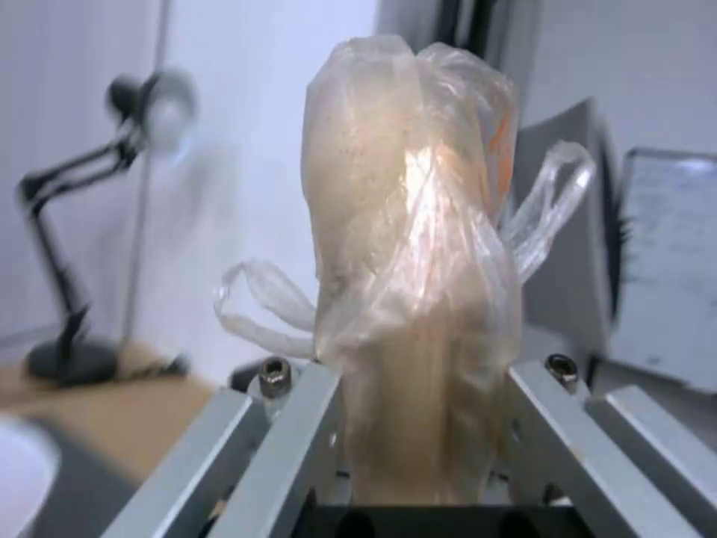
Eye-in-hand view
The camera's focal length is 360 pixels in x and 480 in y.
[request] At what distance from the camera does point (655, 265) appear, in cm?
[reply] 212.4 centimetres
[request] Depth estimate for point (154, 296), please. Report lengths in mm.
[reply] 888 millimetres
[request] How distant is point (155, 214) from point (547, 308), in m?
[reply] 1.487 metres
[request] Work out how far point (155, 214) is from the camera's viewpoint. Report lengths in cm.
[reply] 88.1 centimetres
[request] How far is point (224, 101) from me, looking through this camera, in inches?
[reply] 31.3 inches
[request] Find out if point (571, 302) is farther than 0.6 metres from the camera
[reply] Yes
